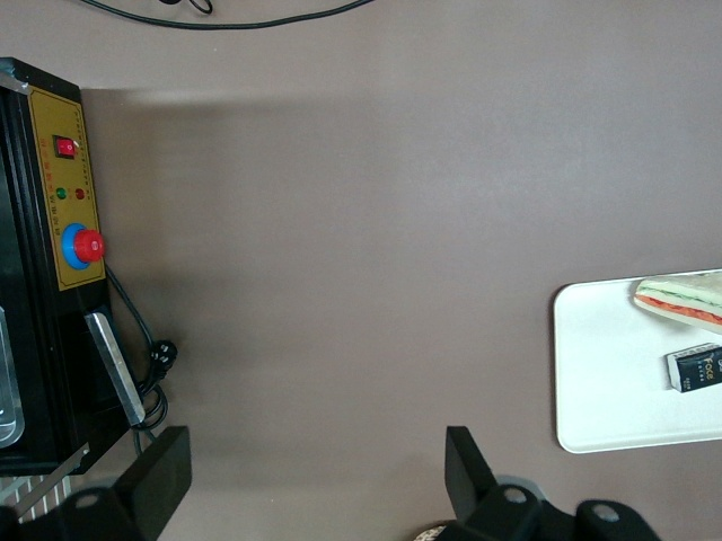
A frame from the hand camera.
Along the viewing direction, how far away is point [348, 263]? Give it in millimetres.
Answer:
592 millimetres
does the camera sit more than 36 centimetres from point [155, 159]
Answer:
yes
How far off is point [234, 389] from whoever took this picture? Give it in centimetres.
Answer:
61.1 centimetres
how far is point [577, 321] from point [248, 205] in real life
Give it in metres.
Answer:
0.479 metres
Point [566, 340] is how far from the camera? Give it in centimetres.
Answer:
61.8 centimetres
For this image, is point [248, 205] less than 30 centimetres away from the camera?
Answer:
no
